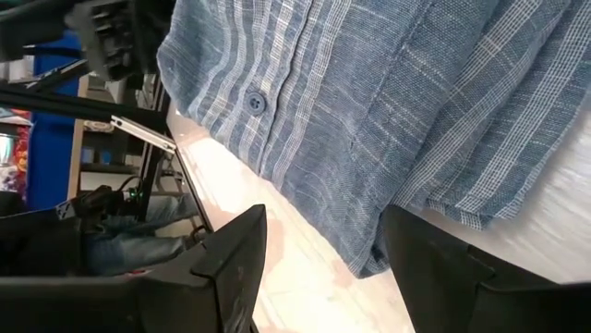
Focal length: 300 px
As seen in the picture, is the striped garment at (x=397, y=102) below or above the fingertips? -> Above.
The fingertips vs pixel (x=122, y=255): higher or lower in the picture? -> Higher.
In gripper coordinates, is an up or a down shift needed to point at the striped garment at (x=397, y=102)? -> Up.
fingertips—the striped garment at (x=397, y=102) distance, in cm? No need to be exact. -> 5cm.
